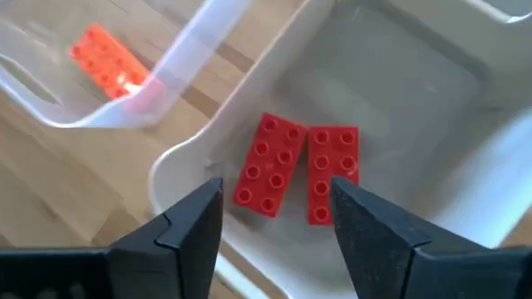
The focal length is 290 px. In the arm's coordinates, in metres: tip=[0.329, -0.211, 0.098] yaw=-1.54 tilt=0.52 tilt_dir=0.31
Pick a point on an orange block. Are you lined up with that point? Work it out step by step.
Orange block: pixel (102, 56)
Where the gripper would land: (288, 184)
Offset right in the image ≈ -0.133 m
Offset up in the image ≈ 0.092 m
Image right, in the arm's axes = (cos(yaw), sin(yaw)) = (cos(-1.54), sin(-1.54)) = (0.031, -1.000)
Image up, in the arm's axes = (-sin(yaw), cos(yaw)) = (1.000, 0.031)
Move = offset right * image right + offset up * image up = -0.133 * (0.031, -1.000) + 0.092 * (1.000, 0.031) = (0.088, 0.136) m
New position = tip + move = (0.329, -0.211) + (0.088, 0.136) = (0.417, -0.075) m
Length of the move = sqrt(0.088^2 + 0.136^2) = 0.162 m
Lined up (within 0.02 m)? 0.162 >= 0.02, so no
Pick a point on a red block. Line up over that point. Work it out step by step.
Red block: pixel (277, 145)
Where the gripper would land: (288, 184)
Offset right in the image ≈ -0.006 m
Offset up in the image ≈ 0.025 m
Image right, in the arm's axes = (cos(yaw), sin(yaw)) = (cos(-1.54), sin(-1.54)) = (0.031, -1.000)
Image up, in the arm's axes = (-sin(yaw), cos(yaw)) = (1.000, 0.031)
Move = offset right * image right + offset up * image up = -0.006 * (0.031, -1.000) + 0.025 * (1.000, 0.031) = (0.025, 0.007) m
New position = tip + move = (0.329, -0.211) + (0.025, 0.007) = (0.354, -0.204) m
Length of the move = sqrt(0.025^2 + 0.007^2) = 0.026 m
Lined up already (within 0.02 m)? 0.026 >= 0.02, so no
